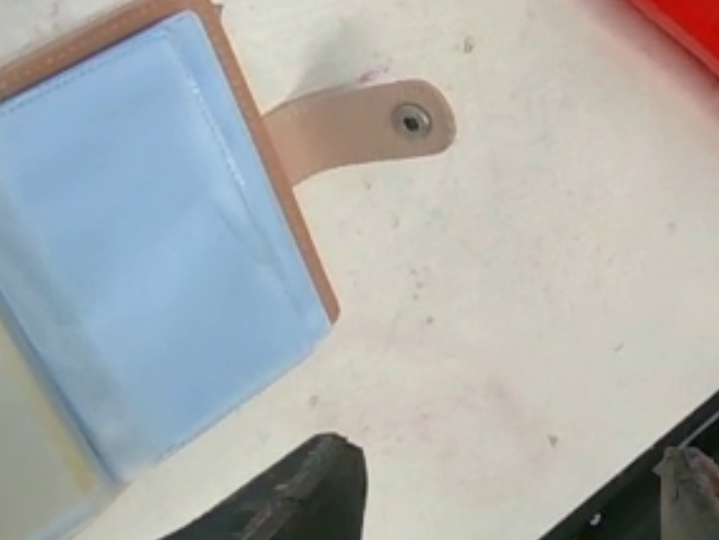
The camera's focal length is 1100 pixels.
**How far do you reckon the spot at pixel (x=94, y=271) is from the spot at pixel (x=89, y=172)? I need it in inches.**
0.9 in

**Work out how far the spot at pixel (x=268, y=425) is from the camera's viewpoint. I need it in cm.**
32.4 cm

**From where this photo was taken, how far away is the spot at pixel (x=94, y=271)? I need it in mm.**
270 mm

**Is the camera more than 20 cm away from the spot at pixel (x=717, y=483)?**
No

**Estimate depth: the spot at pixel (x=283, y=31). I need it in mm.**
306 mm

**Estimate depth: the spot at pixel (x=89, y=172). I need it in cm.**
26.5 cm

